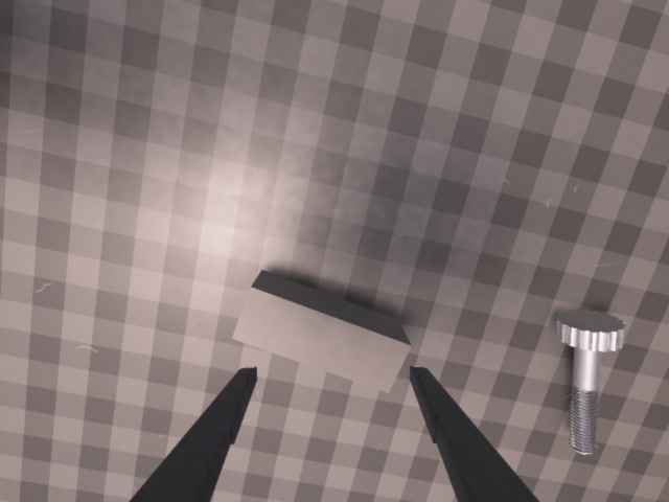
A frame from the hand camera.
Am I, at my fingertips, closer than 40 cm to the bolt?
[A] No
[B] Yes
B
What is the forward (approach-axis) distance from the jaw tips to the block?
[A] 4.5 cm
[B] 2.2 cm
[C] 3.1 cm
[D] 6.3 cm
D
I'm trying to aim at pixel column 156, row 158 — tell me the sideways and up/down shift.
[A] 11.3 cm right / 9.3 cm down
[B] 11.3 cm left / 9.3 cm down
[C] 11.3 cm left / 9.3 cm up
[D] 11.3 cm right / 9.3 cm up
C
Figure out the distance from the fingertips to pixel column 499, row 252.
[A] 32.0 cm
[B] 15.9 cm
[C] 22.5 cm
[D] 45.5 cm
B
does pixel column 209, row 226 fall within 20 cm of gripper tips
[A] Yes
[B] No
A
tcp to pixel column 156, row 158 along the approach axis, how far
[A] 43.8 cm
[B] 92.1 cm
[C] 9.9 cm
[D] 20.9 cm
C
